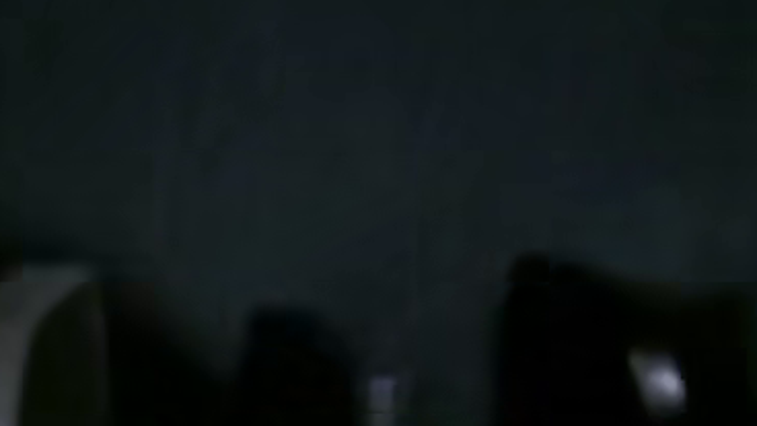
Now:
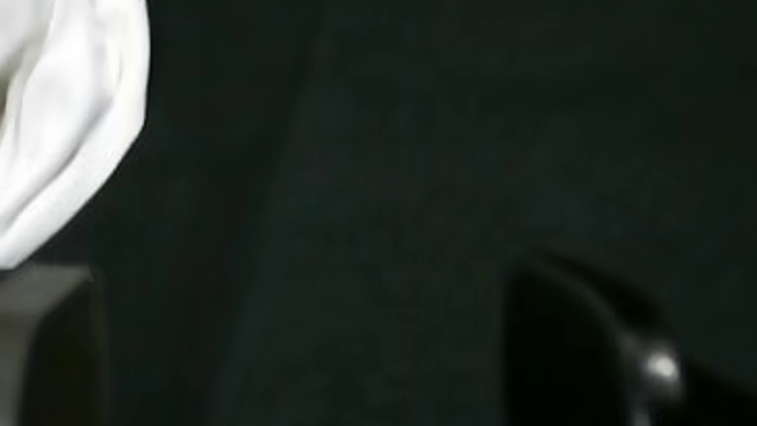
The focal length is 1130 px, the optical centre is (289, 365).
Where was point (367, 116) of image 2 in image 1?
out of view
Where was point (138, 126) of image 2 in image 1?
out of view
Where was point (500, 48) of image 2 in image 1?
out of view
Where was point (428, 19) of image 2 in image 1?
out of view
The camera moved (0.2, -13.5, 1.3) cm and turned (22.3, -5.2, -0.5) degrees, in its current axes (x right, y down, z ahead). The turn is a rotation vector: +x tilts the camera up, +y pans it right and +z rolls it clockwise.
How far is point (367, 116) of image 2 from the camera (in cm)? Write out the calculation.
In image 1: out of view, so can't triangulate
Depth by eye: about 29.5 cm
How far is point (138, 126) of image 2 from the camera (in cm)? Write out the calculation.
In image 1: out of view, so can't triangulate
Depth by eye: about 31.1 cm
